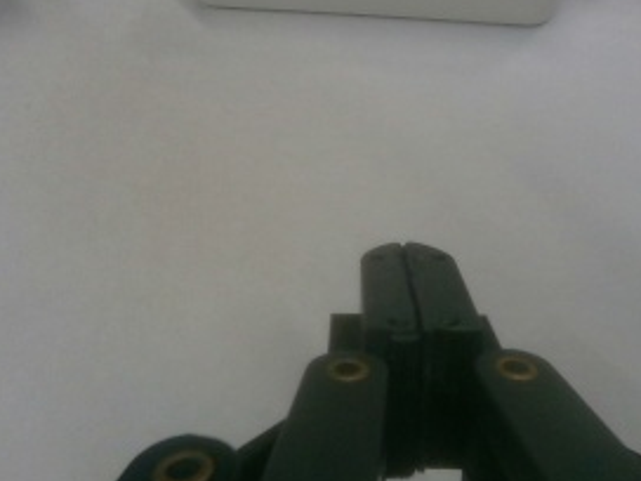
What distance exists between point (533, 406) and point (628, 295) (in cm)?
12.7

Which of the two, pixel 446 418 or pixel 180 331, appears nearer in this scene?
pixel 446 418

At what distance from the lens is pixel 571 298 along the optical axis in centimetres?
16.6

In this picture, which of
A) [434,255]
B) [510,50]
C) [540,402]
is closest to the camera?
[540,402]

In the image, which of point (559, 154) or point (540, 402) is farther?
point (559, 154)

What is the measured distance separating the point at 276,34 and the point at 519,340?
0.553ft

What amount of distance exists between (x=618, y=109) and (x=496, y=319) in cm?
10.5

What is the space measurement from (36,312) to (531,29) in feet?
0.750

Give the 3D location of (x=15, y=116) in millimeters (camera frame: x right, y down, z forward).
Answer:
(-129, -53, 228)

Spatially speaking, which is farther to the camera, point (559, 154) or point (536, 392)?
point (559, 154)

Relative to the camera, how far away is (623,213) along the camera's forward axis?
178 millimetres

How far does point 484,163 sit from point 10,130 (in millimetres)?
196

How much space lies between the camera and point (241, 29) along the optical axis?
0.785ft

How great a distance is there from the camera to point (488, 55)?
0.217 m

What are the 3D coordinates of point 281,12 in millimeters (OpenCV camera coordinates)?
(-18, -105, 241)

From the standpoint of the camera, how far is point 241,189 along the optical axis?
199 millimetres

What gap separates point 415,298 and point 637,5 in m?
0.216

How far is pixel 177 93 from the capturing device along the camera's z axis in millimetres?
226

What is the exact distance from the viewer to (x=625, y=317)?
16.1cm

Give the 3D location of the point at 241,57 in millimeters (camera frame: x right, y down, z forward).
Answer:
(-34, -81, 232)

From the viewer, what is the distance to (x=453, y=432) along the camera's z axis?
7.8cm

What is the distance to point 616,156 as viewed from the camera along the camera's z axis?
0.188 metres

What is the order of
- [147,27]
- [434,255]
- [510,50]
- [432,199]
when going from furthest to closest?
[147,27]
[510,50]
[432,199]
[434,255]
